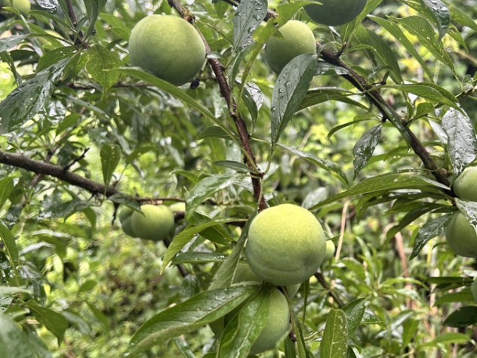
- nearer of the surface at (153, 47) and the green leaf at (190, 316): The green leaf at (190, 316).
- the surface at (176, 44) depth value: 506 mm.
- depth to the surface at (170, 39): 504 mm.
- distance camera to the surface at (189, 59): 514 mm.
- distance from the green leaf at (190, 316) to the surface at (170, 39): 205 mm.
